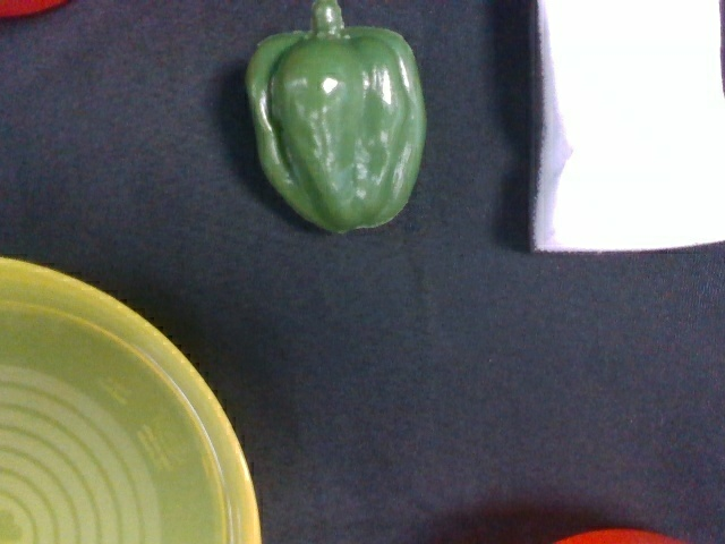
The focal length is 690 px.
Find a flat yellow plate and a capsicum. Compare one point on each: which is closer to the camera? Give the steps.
Flat yellow plate: pixel (102, 419), depth ~ 22.7 cm
Capsicum: pixel (339, 124), depth ~ 18.9 cm
Compare the depths: 18.9 < 22.7
Closer: capsicum
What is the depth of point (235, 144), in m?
0.229
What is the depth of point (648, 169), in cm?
20.7
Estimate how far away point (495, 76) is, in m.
0.228
